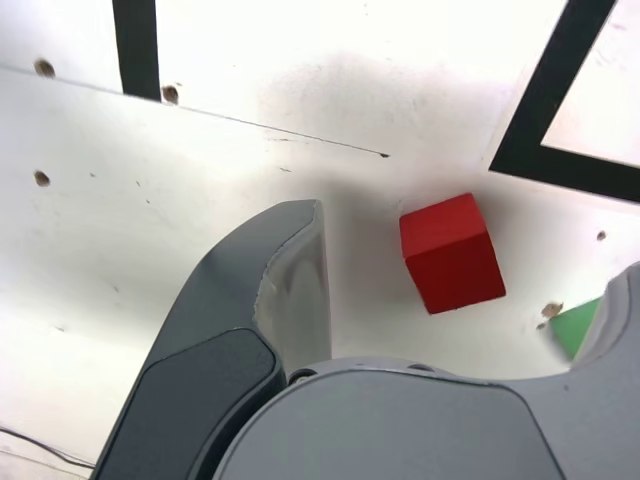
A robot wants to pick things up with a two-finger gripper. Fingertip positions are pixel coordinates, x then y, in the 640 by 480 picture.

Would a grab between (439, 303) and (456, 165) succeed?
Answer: Yes

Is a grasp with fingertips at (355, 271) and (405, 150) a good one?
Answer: No

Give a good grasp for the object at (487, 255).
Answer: [[392, 260], [505, 224]]

